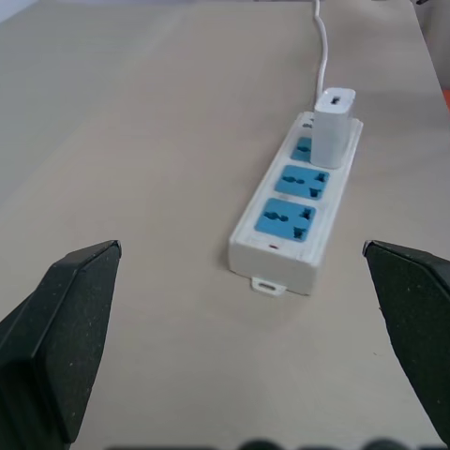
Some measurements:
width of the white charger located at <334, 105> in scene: 1.0 inches
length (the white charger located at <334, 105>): 2.4 inches
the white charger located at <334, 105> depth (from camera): 10.2 inches
